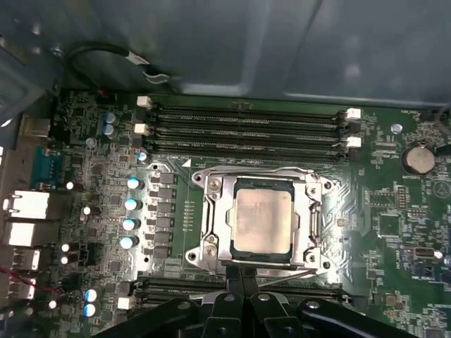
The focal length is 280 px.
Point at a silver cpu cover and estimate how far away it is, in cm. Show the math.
Position in the image: (262, 216)
Endpoints: (202, 219), (321, 222)
Size in pixels = sqrt((321 - 202)^2 + (222 - 219)^2) = 119 px
Actual size: about 8.2 cm
Distance = focal length * actual size / size in pixels = 280 * 8.2 / 119 = 19.3 cm
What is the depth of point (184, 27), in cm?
14.3
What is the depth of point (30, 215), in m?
0.170
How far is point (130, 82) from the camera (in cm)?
20.0
